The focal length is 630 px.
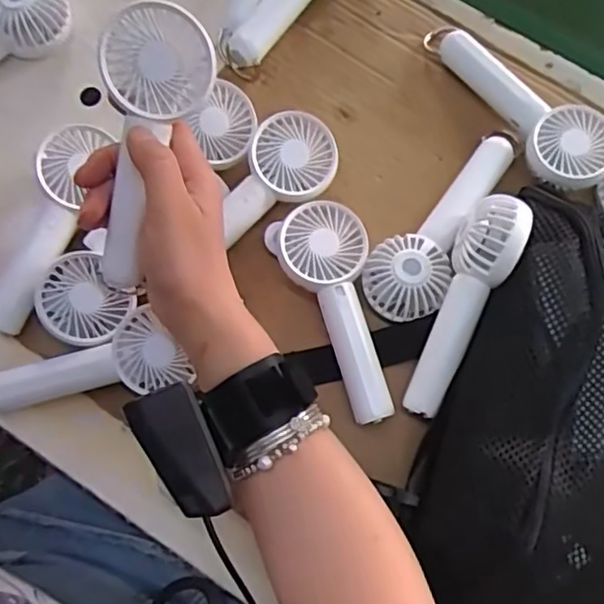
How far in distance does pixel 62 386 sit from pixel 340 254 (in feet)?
0.627

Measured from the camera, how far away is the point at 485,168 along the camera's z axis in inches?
16.71

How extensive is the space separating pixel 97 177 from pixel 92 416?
0.499 ft

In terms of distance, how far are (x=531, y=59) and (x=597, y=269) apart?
0.665ft

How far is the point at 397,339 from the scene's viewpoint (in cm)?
40.5

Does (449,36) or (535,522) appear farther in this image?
(449,36)

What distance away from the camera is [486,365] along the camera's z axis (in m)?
0.367

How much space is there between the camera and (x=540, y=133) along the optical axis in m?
0.422

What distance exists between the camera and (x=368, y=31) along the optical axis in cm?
48.1

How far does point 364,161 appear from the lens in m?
0.454

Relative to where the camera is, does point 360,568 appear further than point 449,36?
No

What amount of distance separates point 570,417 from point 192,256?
221mm

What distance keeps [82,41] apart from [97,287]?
0.679 feet

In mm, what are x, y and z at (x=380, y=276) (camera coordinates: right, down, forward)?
(50, -16, 400)

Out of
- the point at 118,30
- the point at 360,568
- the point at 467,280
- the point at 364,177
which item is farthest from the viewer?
the point at 364,177

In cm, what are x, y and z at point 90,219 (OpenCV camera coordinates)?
(-11.4, -4.4, 34.8)

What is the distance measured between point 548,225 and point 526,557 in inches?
7.76

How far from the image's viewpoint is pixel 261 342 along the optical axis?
0.343 meters

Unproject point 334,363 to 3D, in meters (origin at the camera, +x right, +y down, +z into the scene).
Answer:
(0.021, 0.041, 0.409)

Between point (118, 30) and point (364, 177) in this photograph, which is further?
point (364, 177)

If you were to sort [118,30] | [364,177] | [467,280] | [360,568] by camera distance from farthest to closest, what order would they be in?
[364,177], [467,280], [118,30], [360,568]

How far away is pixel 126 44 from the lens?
0.327 meters

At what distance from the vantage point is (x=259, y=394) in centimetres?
32.2
